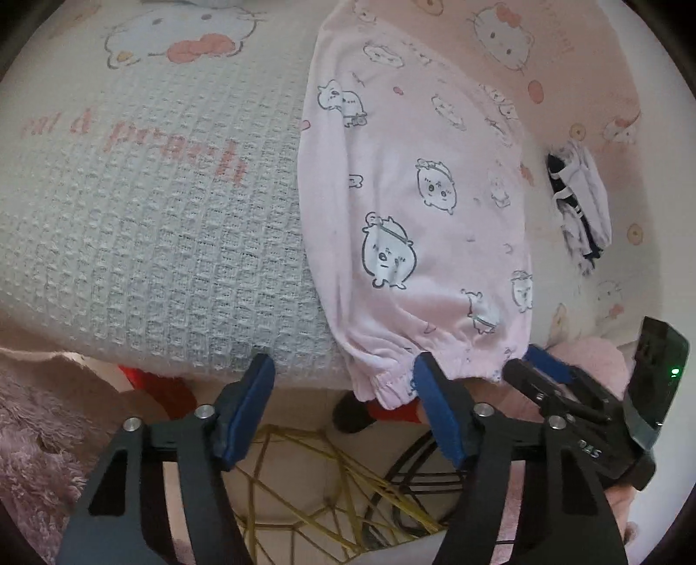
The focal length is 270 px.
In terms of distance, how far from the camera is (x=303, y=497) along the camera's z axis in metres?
0.68

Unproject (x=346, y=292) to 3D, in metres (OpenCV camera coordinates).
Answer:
(0.001, 0.002, 0.131)

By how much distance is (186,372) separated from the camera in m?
0.11

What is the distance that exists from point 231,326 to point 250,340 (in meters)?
0.01

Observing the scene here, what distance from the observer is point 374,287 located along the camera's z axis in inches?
5.49

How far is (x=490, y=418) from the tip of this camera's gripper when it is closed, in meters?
0.08

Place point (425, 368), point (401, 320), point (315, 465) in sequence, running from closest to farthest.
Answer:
point (425, 368) < point (401, 320) < point (315, 465)

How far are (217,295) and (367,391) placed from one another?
0.09 m

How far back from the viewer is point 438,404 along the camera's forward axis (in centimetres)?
8.3

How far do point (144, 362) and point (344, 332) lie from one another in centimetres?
10.1

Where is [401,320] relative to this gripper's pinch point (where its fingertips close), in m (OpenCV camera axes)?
(0.031, -0.017, 0.014)

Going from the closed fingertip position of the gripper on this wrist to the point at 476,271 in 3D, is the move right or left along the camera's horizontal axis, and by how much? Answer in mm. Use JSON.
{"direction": "right", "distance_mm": 92}

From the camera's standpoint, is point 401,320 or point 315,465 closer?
point 401,320

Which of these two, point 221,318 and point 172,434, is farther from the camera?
point 221,318

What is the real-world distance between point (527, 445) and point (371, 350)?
9.1 centimetres

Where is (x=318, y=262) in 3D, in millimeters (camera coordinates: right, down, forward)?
(-13, -13, 131)

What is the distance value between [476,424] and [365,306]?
0.08 metres

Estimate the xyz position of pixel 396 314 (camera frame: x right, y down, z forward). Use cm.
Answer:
(2.8, 1.4, 14.3)

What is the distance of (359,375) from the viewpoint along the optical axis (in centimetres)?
13.7

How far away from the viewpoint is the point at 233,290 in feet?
0.39

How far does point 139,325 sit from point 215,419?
0.07 metres

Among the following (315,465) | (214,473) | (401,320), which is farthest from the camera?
(315,465)

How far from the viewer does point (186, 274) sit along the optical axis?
0.11 meters

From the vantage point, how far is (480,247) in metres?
0.18

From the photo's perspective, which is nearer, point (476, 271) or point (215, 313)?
point (215, 313)

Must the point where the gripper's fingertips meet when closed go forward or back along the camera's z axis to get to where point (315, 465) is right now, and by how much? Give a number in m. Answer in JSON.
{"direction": "forward", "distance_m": 0.582}

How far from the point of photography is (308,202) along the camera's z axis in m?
0.13
